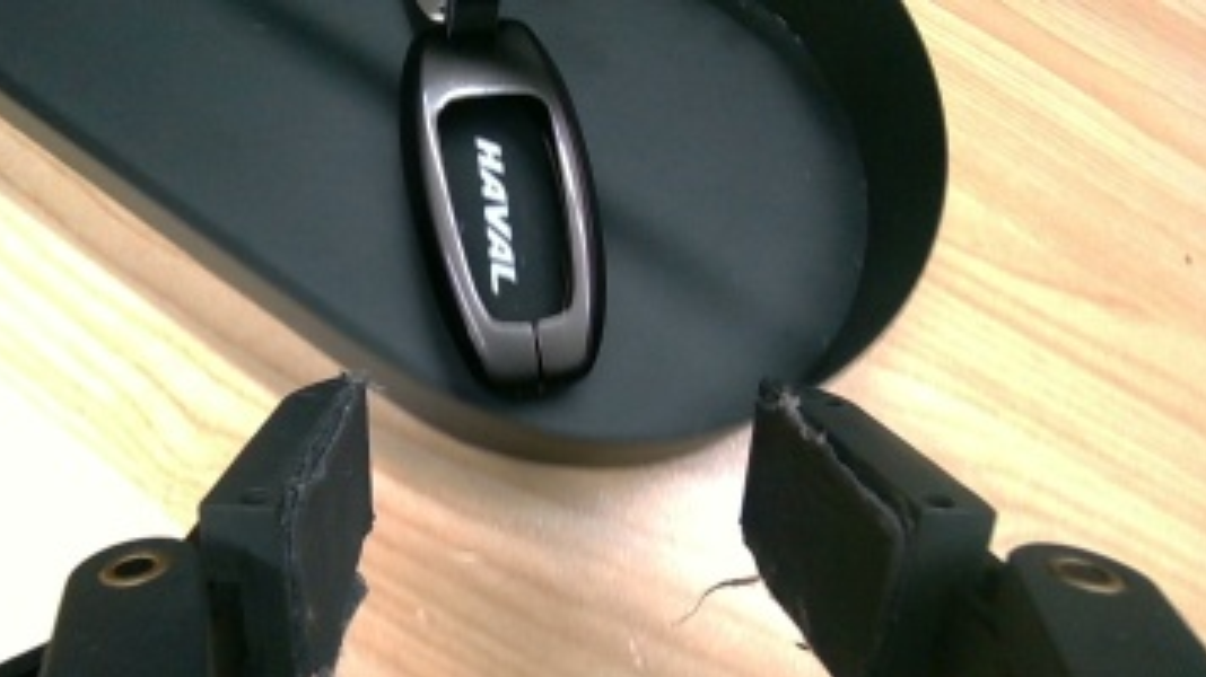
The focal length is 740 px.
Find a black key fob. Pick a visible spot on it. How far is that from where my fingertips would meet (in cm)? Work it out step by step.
Where the fingertips would meet: at (558, 448), depth ~ 11.2 cm
Black key fob: at (499, 170), depth ~ 16.8 cm
Ahead = object depth - fingertip depth = 16.8 - 11.2 = 5.6 cm
Right of the fingertips ~ -0.9 cm
Down from the fingertips ~ -6.0 cm
Straight-line distance = sqrt(ahead**2 + right**2 + down**2) = sqrt(5.6**2 + (-0.9)**2 + (-6.0)**2) = 8.3 cm
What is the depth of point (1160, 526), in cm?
17.8
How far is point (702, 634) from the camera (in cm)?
15.9
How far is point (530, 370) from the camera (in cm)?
15.6
